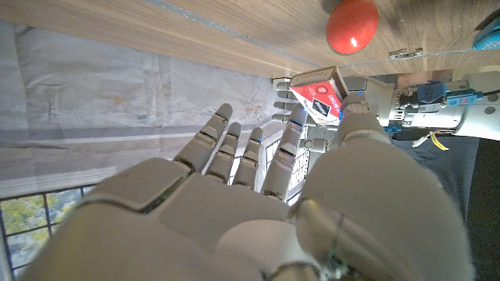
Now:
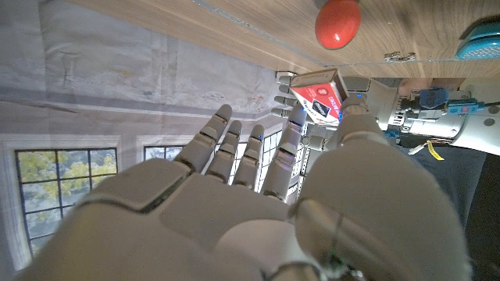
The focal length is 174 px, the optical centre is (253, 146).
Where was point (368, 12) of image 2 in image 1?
[380, 11]
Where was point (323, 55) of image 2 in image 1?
[324, 59]
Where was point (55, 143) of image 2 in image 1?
[43, 185]
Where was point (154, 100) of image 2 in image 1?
[149, 123]
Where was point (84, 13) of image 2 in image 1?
[67, 40]
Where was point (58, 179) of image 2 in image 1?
[48, 225]
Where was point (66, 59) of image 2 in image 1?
[50, 92]
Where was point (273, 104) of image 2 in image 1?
[272, 111]
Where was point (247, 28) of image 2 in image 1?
[244, 39]
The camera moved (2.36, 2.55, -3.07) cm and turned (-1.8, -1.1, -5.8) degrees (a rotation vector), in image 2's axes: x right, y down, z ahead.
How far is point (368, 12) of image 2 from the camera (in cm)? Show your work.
In image 1: (380, 11)
Lens distortion: small, but non-square pixels can throw off triangulation
Depth ≈ 25.9 cm
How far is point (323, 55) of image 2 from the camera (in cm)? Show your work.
In image 1: (324, 59)
Lens distortion: small, but non-square pixels can throw off triangulation
Depth ≈ 48.4 cm
